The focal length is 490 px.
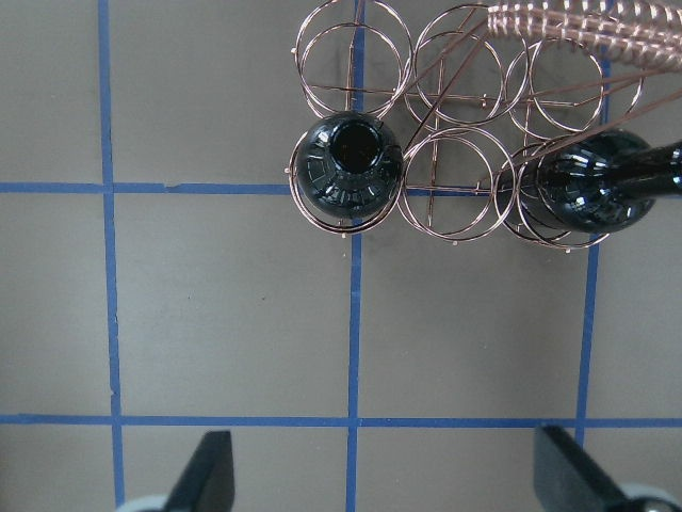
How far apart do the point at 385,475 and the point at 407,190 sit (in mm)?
299

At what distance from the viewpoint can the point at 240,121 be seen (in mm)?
476

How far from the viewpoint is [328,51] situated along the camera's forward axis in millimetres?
470

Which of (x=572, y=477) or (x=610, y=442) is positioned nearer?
(x=572, y=477)

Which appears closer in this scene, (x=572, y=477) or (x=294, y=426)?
(x=572, y=477)

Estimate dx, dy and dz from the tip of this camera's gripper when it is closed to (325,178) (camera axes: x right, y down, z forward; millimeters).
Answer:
(-24, -107, 152)

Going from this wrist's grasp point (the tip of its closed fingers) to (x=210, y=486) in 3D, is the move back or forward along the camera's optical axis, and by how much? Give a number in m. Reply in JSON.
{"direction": "back", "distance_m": 0.039}

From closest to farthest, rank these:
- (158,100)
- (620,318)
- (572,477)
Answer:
(572,477)
(158,100)
(620,318)

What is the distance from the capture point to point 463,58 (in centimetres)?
47.4

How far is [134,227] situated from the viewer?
487 millimetres

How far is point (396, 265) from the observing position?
49.4 centimetres

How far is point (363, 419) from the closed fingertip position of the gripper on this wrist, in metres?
0.37

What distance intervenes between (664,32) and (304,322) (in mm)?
399

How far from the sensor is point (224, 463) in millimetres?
134

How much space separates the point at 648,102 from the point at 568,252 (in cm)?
16.4

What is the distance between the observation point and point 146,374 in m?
0.51

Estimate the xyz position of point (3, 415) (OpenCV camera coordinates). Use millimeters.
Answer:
(-357, 169, 508)

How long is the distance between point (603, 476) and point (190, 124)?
1.491ft

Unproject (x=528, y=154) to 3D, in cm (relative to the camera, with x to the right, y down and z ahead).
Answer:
(17.6, -9.6, 48.0)

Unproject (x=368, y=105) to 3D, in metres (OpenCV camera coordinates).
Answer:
(0.020, -0.143, 0.477)

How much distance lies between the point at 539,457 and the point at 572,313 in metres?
0.40

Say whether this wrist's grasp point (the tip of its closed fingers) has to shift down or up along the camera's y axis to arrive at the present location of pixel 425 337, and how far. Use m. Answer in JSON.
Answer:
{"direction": "down", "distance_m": 0.027}

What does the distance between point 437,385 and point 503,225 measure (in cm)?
17.7

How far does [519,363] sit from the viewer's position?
19.98 inches

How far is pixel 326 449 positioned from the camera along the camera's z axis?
516 mm

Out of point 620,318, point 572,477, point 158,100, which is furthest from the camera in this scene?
point 620,318
